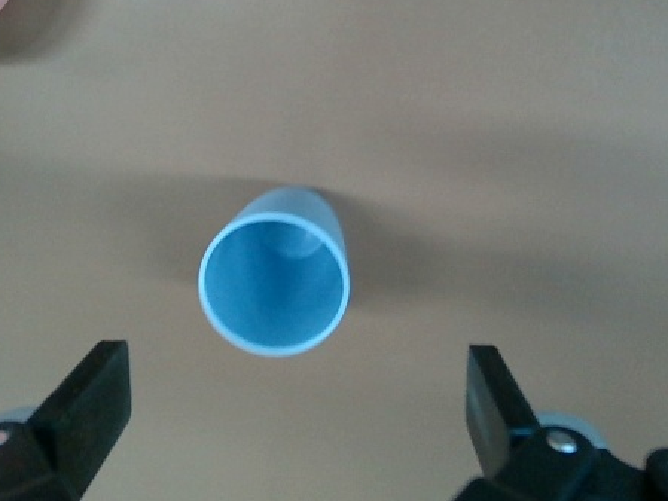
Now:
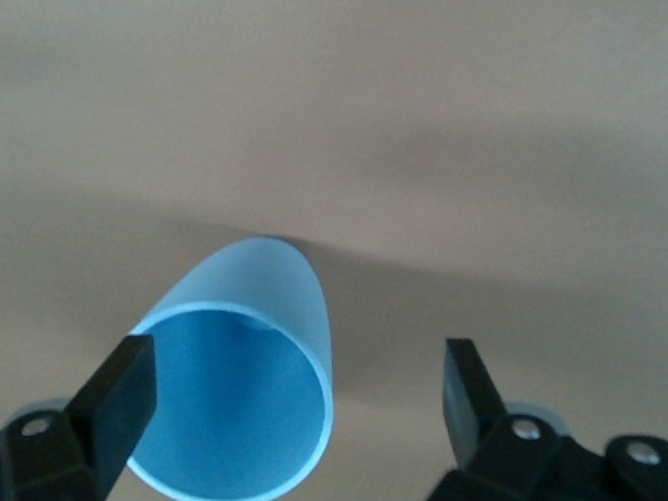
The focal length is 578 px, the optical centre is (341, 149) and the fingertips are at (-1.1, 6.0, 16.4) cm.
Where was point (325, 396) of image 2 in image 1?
[344, 285]
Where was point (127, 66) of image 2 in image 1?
[192, 64]
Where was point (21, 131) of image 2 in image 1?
[112, 114]
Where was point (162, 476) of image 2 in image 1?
[234, 329]
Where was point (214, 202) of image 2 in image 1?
[258, 162]
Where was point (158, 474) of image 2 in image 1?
[231, 328]
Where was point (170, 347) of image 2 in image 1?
[235, 250]
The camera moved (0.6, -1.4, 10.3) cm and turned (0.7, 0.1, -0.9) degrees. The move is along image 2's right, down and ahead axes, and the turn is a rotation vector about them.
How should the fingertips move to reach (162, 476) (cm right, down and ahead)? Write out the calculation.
Match in image 1: (234, 329)
Lens distortion: small
With the camera's turn undone = (234, 329) rotated by (-0.7, -0.1, 0.9) degrees = (230, 335)
Disparity in y = 335 - 476 = -141 px
Pixels from centre = 335 - 149 = 186 px
Depth = (focal length * move down - pixels from centre * move ahead) / disparity = (578 * (-1.4) - 186 * 10.3) / (-141) = (-809.2 - 1915.8) / (-141) = -2725 / (-141) = 19.3 cm
Right of the camera: about -6.1 cm
Down from the camera: about 11.0 cm
Offset = (right, down, depth) - fingertips = (-6.1, 11.0, 19.3) - (-1.1, 6.0, 16.4) = (-5.0, 5.0, 2.9) cm
If I closed now, would that point be between the fingertips? no
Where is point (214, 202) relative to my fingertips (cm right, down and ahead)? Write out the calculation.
Match in image 1: (258, 162)
Lens distortion: small
With the camera's turn undone = (258, 162) rotated by (-0.7, -0.1, 0.9) degrees = (257, 168)
Disparity in x = 257 - 214 = 43 px
Pixels from centre = 257 - 341 = -84 px
Depth = (focal length * move right - pixels from centre * move ahead) / disparity = (578 * 0.6 - (-84) * 10.3) / 43 = (346.8 - (-865.2)) / 43 = 1212 / 43 = 28.2 cm
Right of the camera = (x - centre x) * depth / focal length = (214 - 341) * 28.2 / 578 = -6.2 cm
Down from the camera = (y - centre y) * depth / focal length = (202 - 149) * 28.2 / 578 = 2.6 cm
Offset = (right, down, depth) - fingertips = (-6.2, 2.6, 28.2) - (-1.1, 6.0, 16.4) = (-5.1, -3.4, 11.8) cm
If I closed now, would that point be between the fingertips? no
